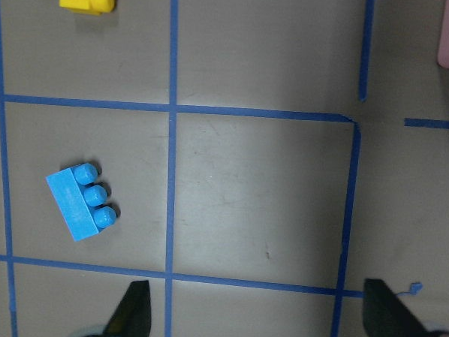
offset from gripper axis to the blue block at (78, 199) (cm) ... left: 21.6, down: 2.9
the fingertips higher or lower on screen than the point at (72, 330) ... higher
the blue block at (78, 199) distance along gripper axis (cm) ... 29.4
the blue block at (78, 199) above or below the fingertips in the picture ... above
